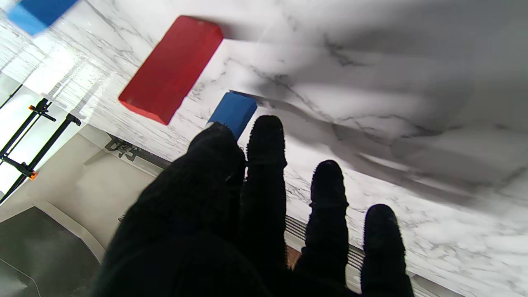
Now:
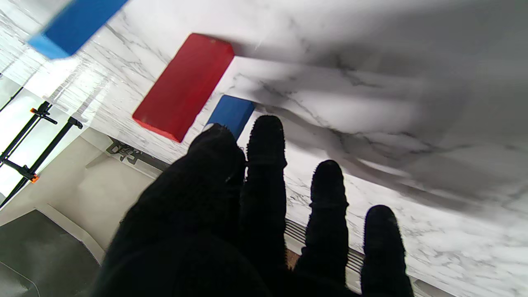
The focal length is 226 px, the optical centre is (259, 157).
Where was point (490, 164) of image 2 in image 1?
[482, 147]
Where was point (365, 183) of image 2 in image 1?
[360, 175]
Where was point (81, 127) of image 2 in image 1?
[79, 124]
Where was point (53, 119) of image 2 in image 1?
[51, 117]
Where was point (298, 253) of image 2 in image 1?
[297, 250]
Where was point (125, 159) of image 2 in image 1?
[124, 156]
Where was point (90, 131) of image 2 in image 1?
[88, 128]
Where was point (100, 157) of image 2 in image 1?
[98, 154]
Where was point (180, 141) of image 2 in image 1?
[166, 123]
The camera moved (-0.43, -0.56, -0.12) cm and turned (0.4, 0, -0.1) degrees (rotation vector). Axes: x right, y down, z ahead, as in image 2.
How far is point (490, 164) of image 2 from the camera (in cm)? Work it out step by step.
Match in image 1: (482, 147)
Lens distortion: small
Corrected for the turn = (482, 147) rotated by (-0.4, 0, 0.1) degrees = (482, 149)
Disparity in y = 149 − 164 = -15 px
Pixels from centre = 149 − 157 = -8 px
Depth = (focal length × move down − pixels from centre × move ahead) / disparity = (226 × (-0.56) − (-8) × (-0.12)) / (-15) = (-126.56 − 0.96) / (-15) = -127.52 / (-15) = 8.5 cm
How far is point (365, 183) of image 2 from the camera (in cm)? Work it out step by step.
Match in image 1: (360, 175)
Lens distortion: small
Corrected for the turn = (360, 175) rotated by (-0.4, 0, 0.1) degrees = (360, 177)
Disparity in y = 177 − 183 = -6 px, too small to triangulate
Depth by eye ≈ 14.4 cm
